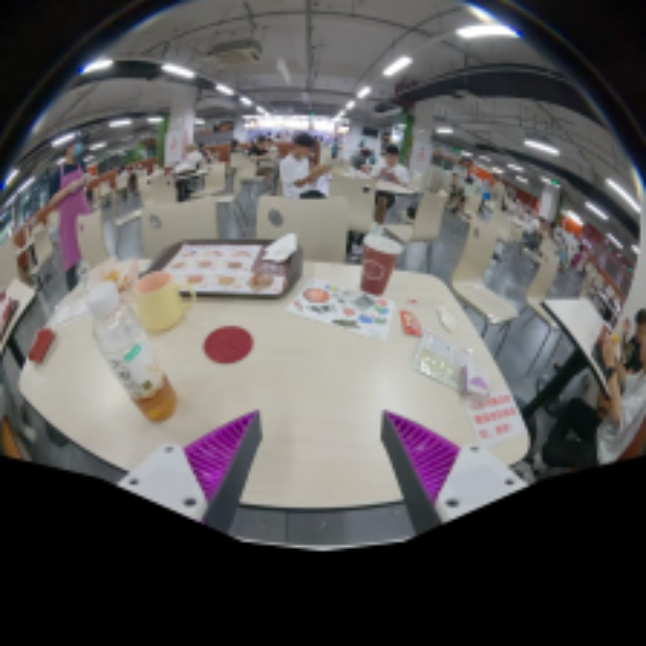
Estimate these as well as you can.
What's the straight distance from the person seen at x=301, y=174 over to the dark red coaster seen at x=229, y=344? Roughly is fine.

~8ft

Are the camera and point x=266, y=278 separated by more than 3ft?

no

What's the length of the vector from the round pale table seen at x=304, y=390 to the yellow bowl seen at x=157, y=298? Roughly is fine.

~1ft

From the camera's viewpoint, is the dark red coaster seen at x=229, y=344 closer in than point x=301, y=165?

yes

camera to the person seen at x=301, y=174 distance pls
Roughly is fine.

~8ft

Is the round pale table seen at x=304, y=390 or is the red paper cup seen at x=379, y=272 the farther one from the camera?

the red paper cup

